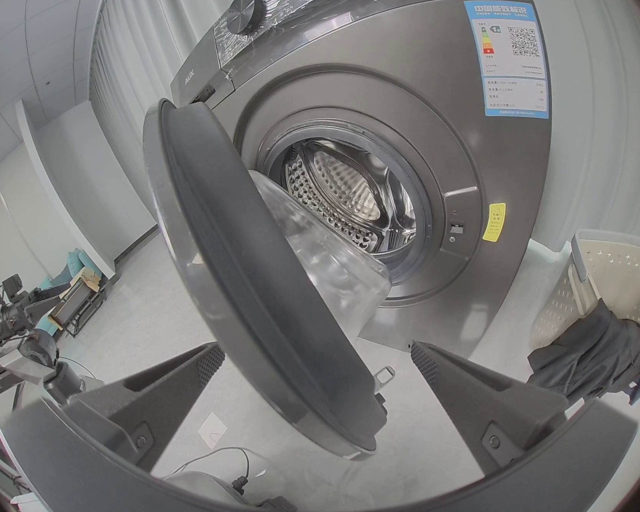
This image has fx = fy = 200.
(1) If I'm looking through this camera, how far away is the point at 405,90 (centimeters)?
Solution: Its depth is about 15.4 cm.
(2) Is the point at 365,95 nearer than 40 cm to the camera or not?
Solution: yep
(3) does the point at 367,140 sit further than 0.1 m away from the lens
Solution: yep
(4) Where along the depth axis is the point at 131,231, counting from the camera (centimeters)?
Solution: 253.3 cm, roughly.
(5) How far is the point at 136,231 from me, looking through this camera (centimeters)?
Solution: It's roughly 260.3 cm from the lens.
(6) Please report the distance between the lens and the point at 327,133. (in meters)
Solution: Its depth is about 0.234 m.
